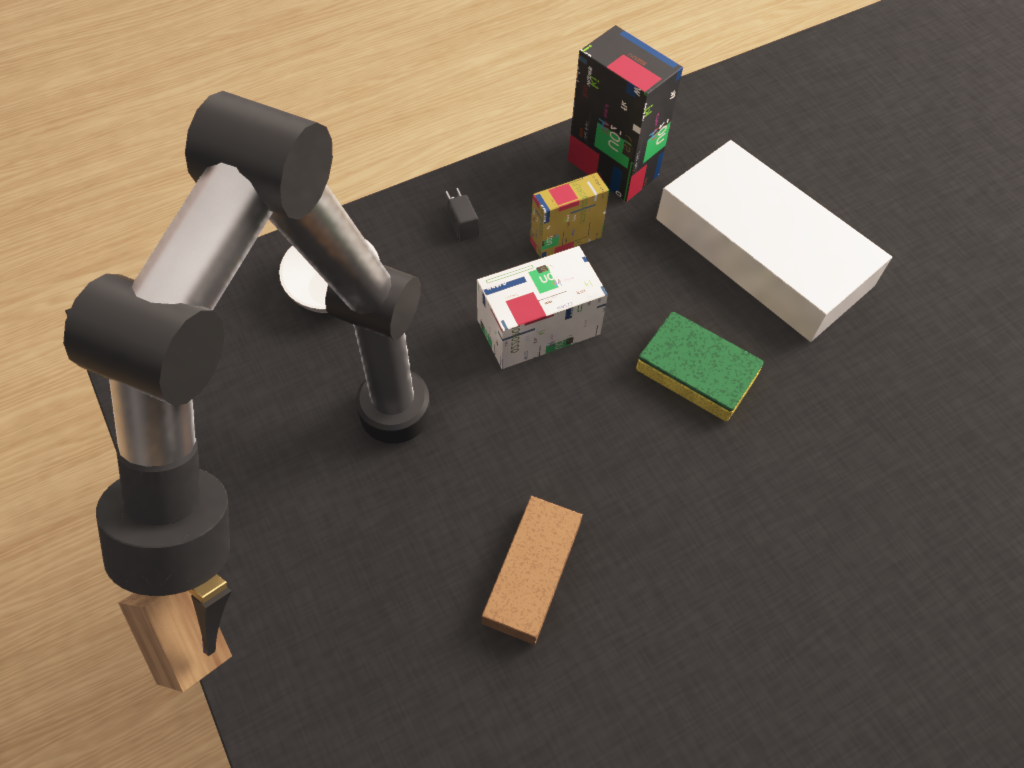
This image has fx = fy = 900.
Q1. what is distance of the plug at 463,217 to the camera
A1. about 979 millimetres

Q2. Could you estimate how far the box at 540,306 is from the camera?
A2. about 874 millimetres

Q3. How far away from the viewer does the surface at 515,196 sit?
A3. about 1040 millimetres

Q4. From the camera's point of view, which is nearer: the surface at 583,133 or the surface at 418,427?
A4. the surface at 418,427

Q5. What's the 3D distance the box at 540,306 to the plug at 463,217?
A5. about 170 millimetres

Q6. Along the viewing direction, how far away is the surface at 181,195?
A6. about 2226 millimetres

